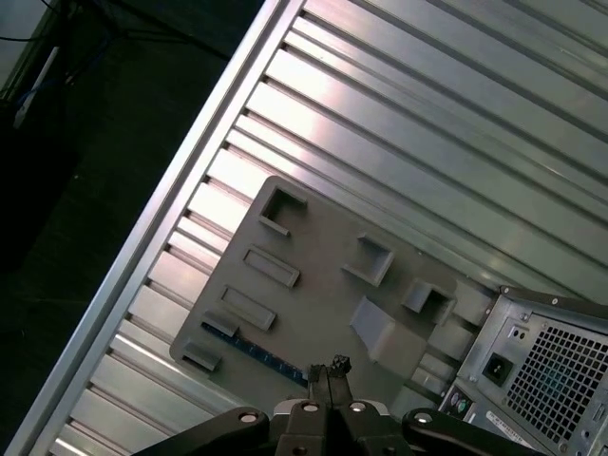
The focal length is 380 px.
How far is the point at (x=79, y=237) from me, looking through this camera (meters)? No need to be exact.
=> 1.20 m from the camera.
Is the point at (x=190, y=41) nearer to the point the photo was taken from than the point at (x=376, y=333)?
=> no
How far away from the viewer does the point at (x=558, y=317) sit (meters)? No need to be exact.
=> Its depth is about 0.30 m.
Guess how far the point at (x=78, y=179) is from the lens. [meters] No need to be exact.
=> Depth: 1.21 m.
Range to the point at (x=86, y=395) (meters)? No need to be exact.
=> The depth is 0.37 m.
